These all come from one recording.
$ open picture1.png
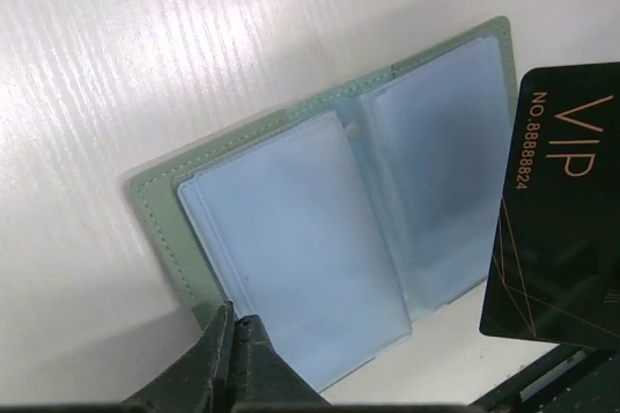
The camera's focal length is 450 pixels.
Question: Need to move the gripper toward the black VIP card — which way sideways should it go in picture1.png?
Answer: right

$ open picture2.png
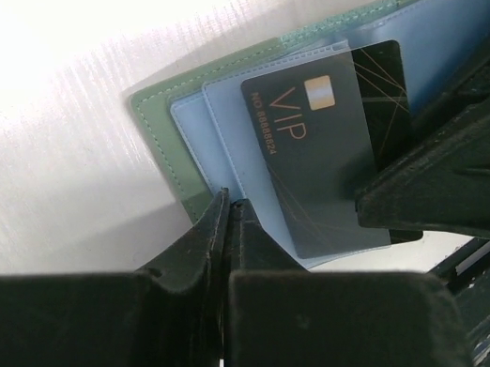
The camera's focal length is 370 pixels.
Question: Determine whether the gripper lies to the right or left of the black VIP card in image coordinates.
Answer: left

